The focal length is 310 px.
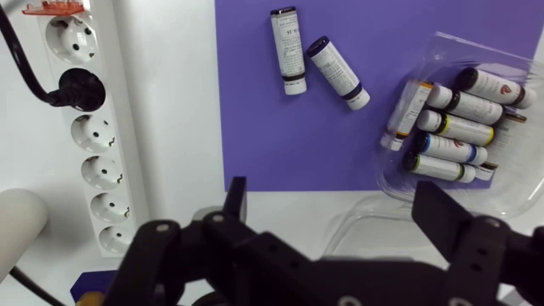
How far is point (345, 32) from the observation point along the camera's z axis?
30.7 cm

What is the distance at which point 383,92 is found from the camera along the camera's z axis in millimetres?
334

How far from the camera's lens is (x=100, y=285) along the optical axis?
1.269 feet

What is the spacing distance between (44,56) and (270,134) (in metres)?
0.23

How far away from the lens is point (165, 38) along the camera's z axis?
0.30m

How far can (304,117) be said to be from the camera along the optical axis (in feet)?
1.12

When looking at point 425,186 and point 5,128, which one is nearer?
point 425,186

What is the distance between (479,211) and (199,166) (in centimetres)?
35.1

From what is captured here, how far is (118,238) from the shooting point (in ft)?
1.18

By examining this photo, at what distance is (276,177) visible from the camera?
1.219 ft

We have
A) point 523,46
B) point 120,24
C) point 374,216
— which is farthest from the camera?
point 374,216

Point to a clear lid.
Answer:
[383, 238]

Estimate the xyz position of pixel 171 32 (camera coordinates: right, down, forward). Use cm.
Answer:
(-9.9, -11.8, 30.2)

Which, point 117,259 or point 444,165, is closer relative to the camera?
point 444,165

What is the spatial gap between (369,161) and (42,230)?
1.340ft

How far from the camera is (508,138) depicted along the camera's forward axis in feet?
1.11

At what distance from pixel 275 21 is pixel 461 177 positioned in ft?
0.88

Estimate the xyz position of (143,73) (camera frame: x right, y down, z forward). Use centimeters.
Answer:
(-13.2, -8.3, 31.6)
